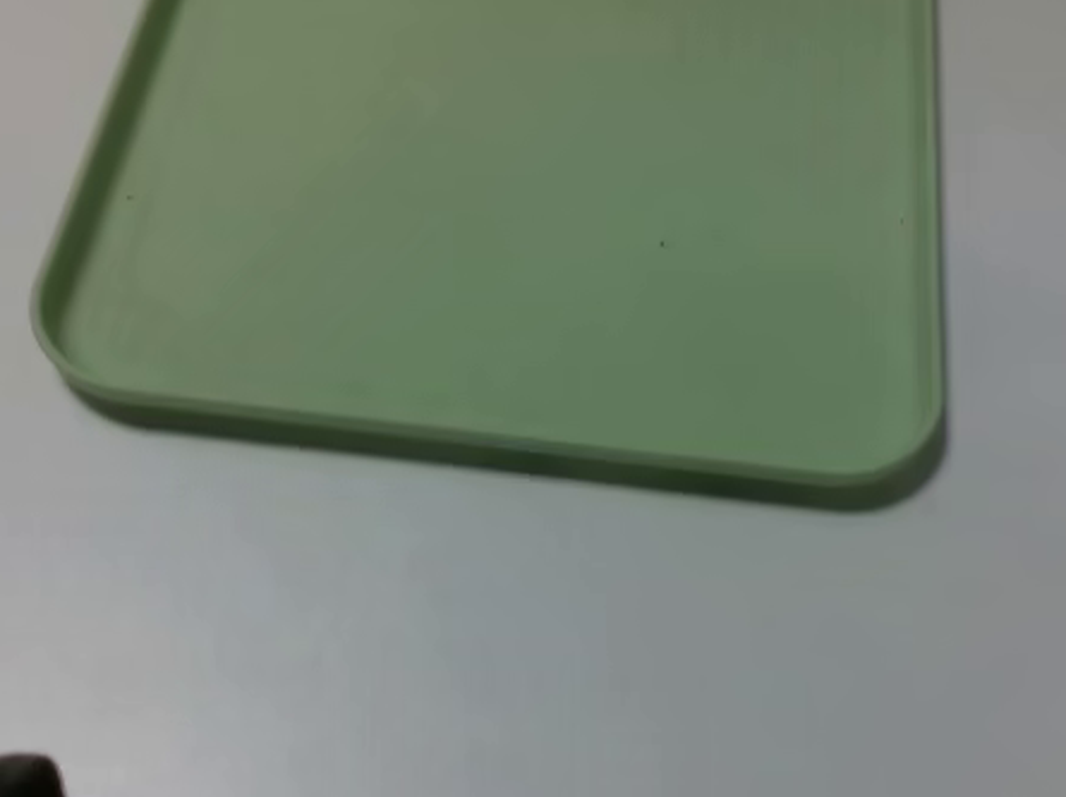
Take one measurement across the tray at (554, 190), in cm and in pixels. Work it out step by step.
Physical span ≈ 24.9 cm
Edge pixels: (70, 205), (935, 205)
Span in the image = 935 − 70 = 865 px
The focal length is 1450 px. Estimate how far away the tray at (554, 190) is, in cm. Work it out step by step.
Distance = focal length × physical span ÷ span in the image = 1450 × 24.9 ÷ 865 = 41.7 cm
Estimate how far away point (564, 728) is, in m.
0.353
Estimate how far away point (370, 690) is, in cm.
35.4
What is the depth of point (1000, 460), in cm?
40.0
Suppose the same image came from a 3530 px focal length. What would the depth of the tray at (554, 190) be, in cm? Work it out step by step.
Distance = focal length × physical span ÷ span in the image = 3530 × 24.9 ÷ 865 = 101.6 cm
